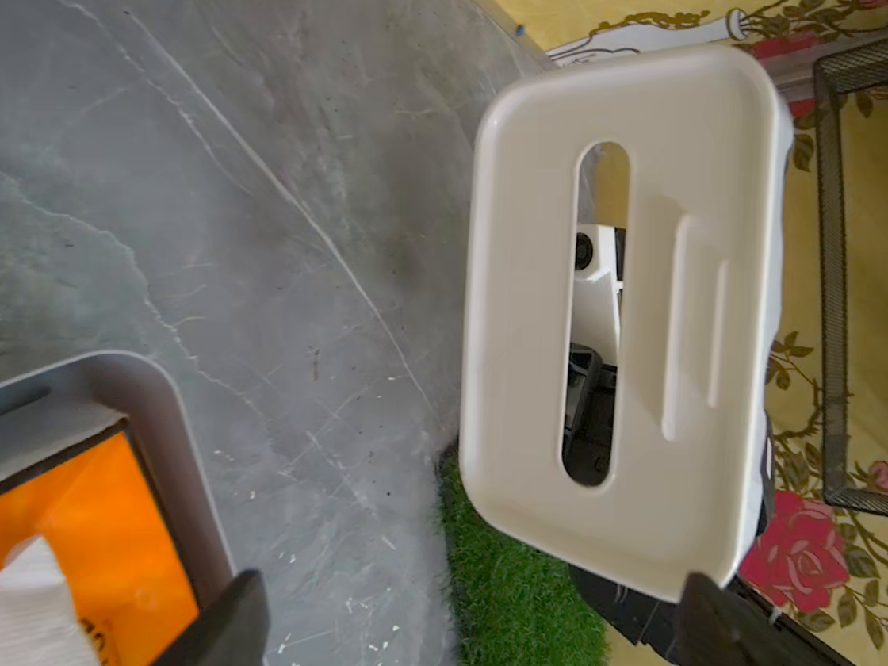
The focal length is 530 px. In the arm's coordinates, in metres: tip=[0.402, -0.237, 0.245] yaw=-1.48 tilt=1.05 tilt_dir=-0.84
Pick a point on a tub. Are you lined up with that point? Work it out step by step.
Tub: at (161, 400)
Spot straight below the gripper: (104, 479)
Error right in the picture: about 0.018 m
Error up in the picture: about 0.023 m
Picture right, in the arm's axes = (cos(yaw), sin(yaw)) = (cos(-1.48), sin(-1.48)) = (0.091, -0.996)
Picture up, in the arm's axes = (-sin(yaw), cos(yaw)) = (0.996, 0.091)
Move = error right * picture right + error up * picture up = 0.018 * (0.091, -0.996) + 0.023 * (0.996, 0.091) = (0.025, -0.016) m
Goal = tip + move = (0.402, -0.237) + (0.025, -0.016) = (0.427, -0.253) m
Distance to move = sqrt(0.025^2 + (-0.016)^2) = 0.030 m
Lined up (within 0.02 m)? 0.030 >= 0.02, so no
